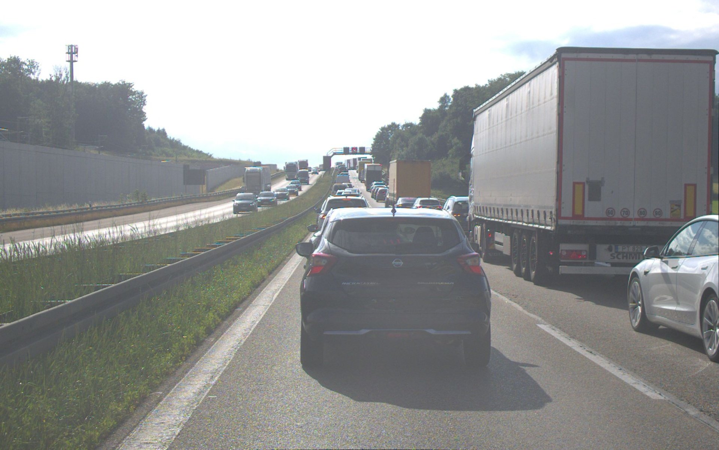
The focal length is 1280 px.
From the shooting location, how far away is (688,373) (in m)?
11.6

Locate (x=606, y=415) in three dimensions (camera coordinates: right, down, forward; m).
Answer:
(1.80, 1.39, 9.23)

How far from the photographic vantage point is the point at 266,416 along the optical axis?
924 cm

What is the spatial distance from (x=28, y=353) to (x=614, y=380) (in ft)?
16.9

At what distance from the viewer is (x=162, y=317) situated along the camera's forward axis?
13.2m

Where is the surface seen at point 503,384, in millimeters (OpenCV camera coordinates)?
(1235, 1369, 10798)

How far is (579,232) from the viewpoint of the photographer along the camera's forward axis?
2072 cm

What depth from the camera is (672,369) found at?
11.9 meters

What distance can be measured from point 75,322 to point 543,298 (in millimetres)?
11473

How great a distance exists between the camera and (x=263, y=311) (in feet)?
58.1

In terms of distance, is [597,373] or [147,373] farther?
[597,373]

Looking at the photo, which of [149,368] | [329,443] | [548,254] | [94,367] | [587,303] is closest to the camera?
[329,443]

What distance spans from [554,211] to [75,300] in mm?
12457

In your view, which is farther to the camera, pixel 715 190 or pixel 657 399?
pixel 715 190

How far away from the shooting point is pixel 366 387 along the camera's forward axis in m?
10.6

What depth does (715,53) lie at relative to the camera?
20.7 meters

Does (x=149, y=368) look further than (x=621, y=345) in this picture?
No

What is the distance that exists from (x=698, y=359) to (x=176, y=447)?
6568 millimetres

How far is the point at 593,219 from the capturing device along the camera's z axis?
67.9ft

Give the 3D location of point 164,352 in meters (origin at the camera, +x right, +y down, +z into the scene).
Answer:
(-1.72, 1.16, 11.41)

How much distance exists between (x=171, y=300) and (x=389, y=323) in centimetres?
313

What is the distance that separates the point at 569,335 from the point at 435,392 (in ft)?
15.7

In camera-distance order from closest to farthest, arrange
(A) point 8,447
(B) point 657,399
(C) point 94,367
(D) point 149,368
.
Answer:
(A) point 8,447 < (C) point 94,367 < (B) point 657,399 < (D) point 149,368
